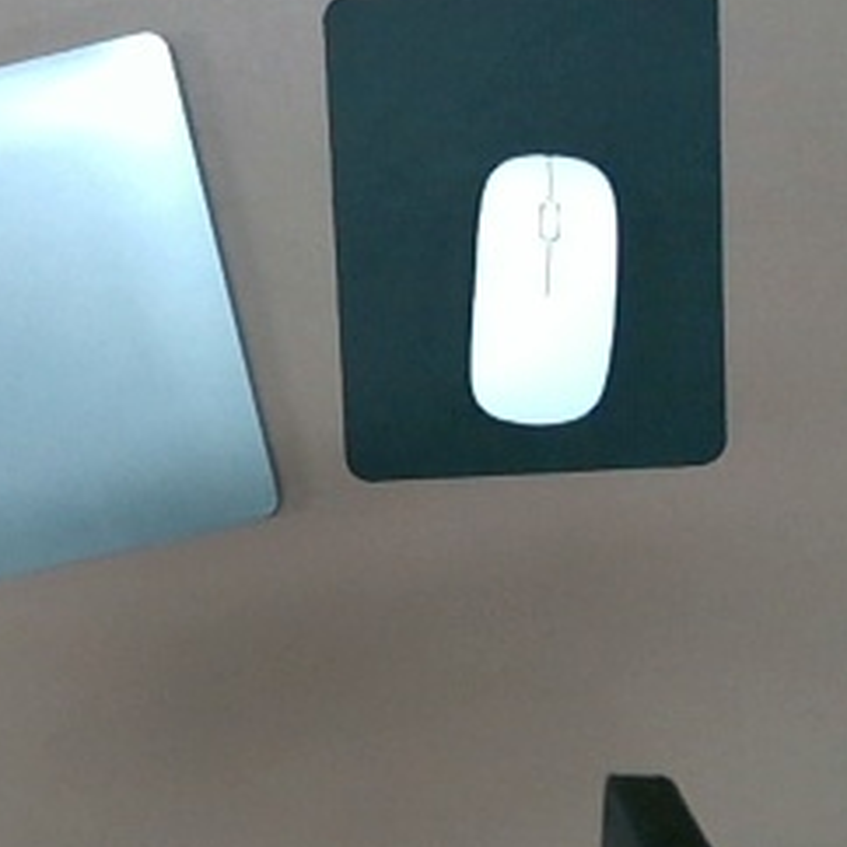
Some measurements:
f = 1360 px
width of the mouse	2 in.
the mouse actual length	4 in.
